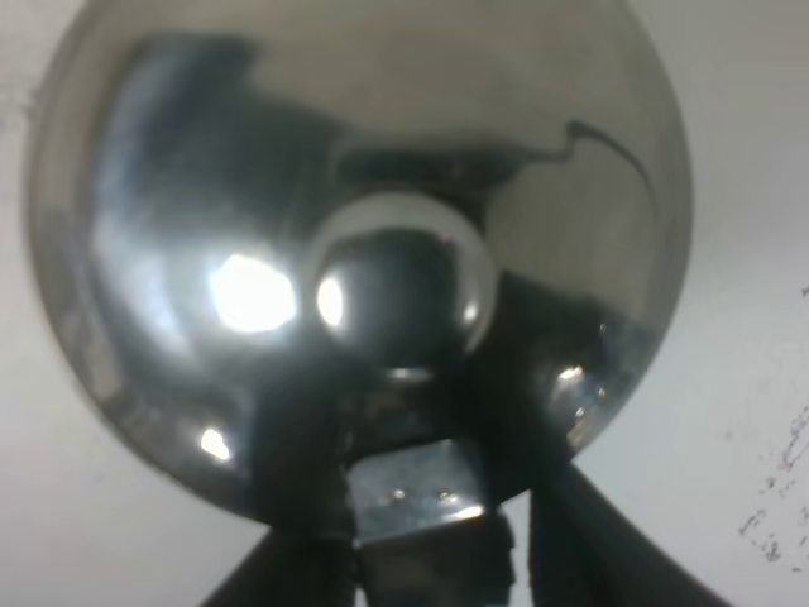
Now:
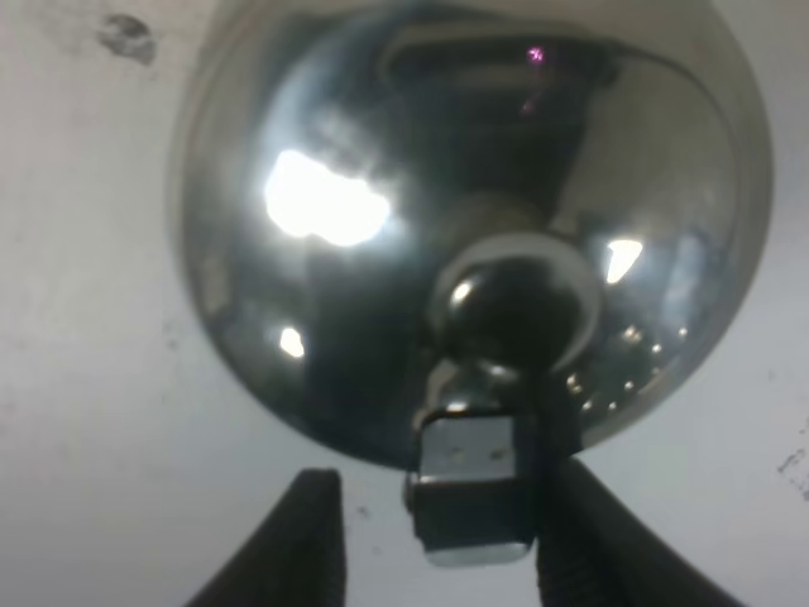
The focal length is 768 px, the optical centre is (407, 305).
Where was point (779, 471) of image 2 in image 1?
[740, 532]
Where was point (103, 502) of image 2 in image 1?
[40, 584]
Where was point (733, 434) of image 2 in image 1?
[692, 496]
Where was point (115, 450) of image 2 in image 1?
[51, 530]
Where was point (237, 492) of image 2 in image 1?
[180, 570]
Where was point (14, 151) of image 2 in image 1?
out of view
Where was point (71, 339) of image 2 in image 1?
[2, 417]
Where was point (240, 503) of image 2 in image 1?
[184, 581]
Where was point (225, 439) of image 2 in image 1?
[166, 515]
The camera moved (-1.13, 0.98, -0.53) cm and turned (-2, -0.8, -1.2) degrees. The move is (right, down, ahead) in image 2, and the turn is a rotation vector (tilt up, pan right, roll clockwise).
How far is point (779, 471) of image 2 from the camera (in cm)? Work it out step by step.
In image 1: (740, 532)
Lens distortion: small
Corrected for the turn = (740, 532) rotated by (2, 0.8, 1.2) degrees = (745, 511)
Parallax in y = 511 − 471 = 40 px
Pixels from centre = 511 − 305 = 206 px
Depth = (focal length × move down − pixels from centre × move ahead) ÷ parallax = (768 × 0.98 − 206 × (-0.53)) ÷ 40 = (752.64 − (-109.18)) ÷ 40 = 861.82 ÷ 40 = 21.5 cm
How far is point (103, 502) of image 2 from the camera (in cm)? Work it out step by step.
In image 1: (40, 584)
Lens distortion: small
Corrected for the turn = (40, 584) rotated by (2, 0.8, 1.2) degrees = (52, 545)
Parallax in x = 52 − 103 = -51 px
Pixels from centre = 52 − 407 = -355 px
Depth = (focal length × move right − pixels from centre × move ahead) ÷ parallax = (768 × (-1.13) − (-355) × (-0.53)) ÷ (-51) = (-867.84 − 188.15) ÷ (-51) = -1055.99 ÷ (-51) = 20.7 cm
